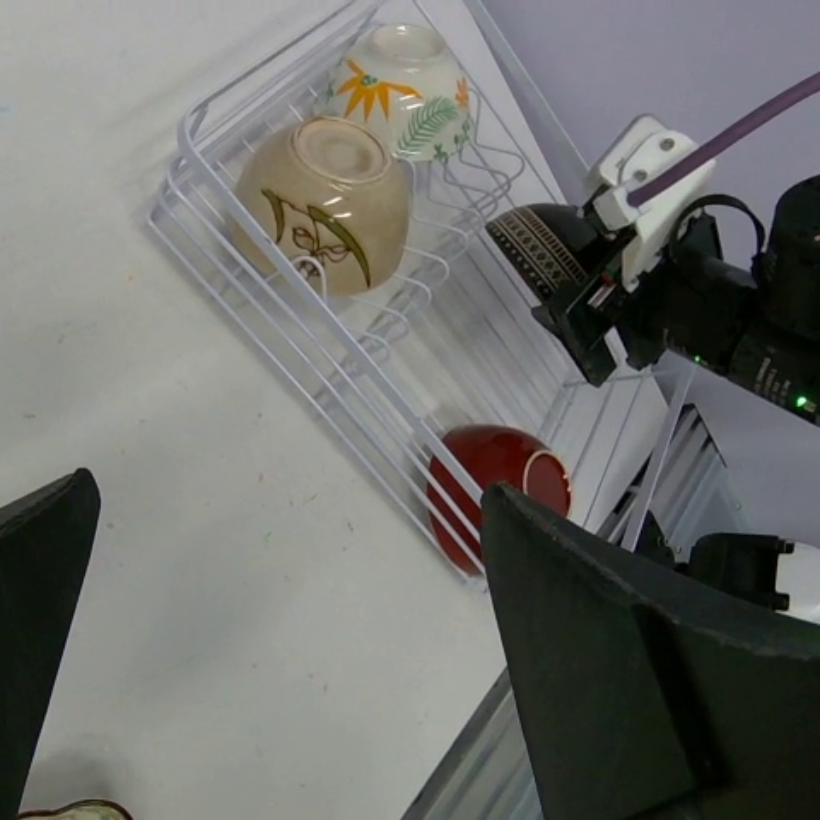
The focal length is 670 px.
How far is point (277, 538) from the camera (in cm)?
44.1
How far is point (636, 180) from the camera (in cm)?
32.4
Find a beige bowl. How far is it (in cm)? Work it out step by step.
Pixel: (322, 187)
Edge pixels: (275, 131), (393, 271)
Size in the image = sqrt((393 - 275)**2 + (271 - 131)**2) = 183 px
Physical size ~ 10.9 cm
Depth = focal length * physical size / size in the image = 670 * 10.9 / 183 = 39.9 cm
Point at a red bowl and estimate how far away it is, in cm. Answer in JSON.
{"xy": [496, 453], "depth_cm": 47.3}
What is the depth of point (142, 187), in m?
0.432
